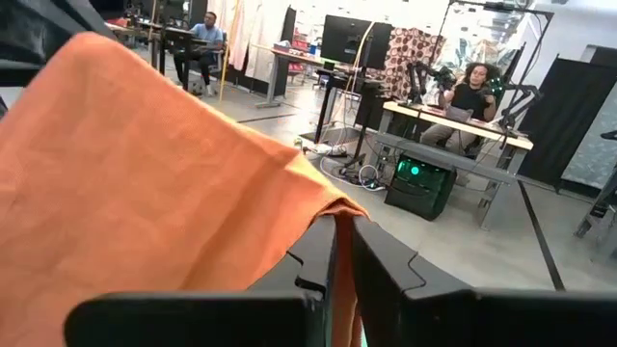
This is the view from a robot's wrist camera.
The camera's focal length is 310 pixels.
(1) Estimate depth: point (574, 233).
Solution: 297.0 centimetres.
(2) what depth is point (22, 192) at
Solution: 13.8 centimetres.
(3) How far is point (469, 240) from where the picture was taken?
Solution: 242.2 centimetres.
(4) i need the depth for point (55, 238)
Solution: 14.3 centimetres.
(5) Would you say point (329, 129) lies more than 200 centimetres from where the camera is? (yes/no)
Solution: Yes.
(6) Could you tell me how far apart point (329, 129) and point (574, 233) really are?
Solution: 262.9 centimetres.
